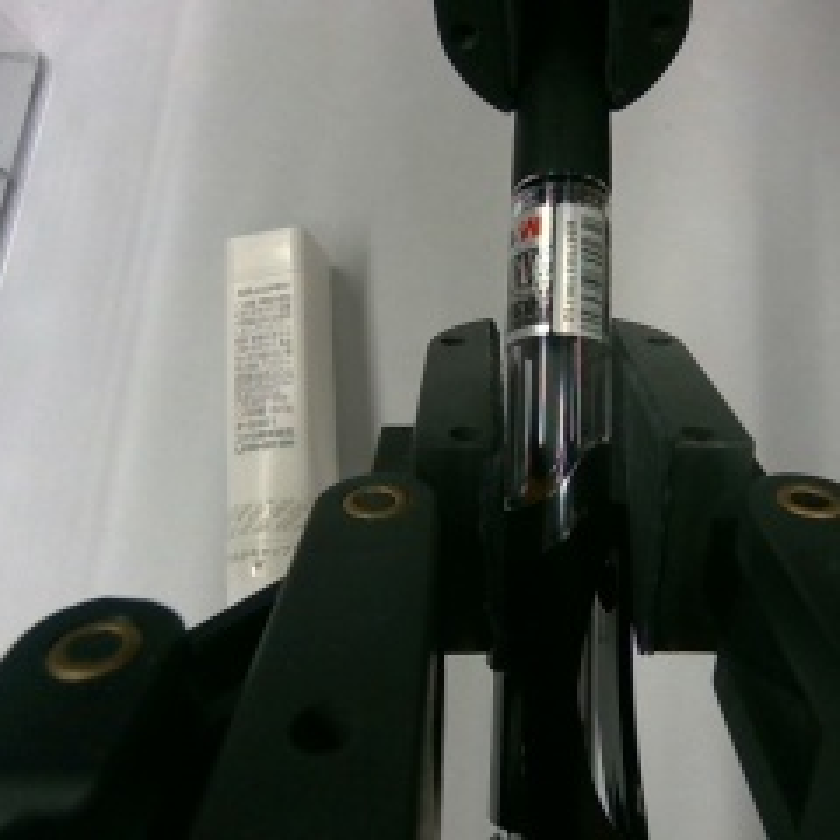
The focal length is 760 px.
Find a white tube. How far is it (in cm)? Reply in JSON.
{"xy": [281, 386], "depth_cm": 16.1}
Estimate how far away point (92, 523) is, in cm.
18.4
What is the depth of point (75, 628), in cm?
6.2
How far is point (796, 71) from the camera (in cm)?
18.2
